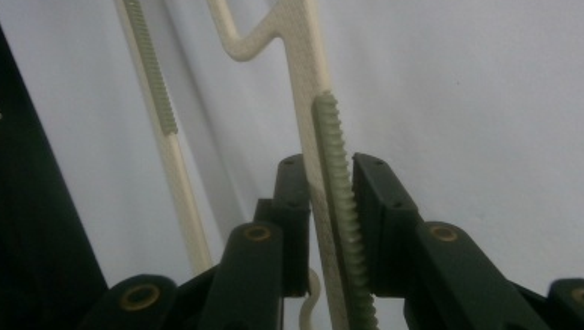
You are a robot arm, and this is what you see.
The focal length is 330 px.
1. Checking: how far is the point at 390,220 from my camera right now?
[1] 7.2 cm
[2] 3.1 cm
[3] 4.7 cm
1
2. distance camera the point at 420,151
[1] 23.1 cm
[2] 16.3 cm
2
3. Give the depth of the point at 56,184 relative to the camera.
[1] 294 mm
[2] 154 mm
2
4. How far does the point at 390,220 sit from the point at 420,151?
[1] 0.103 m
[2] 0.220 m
1
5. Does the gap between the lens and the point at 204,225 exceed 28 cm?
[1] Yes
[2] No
2
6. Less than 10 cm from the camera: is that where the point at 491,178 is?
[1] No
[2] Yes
1
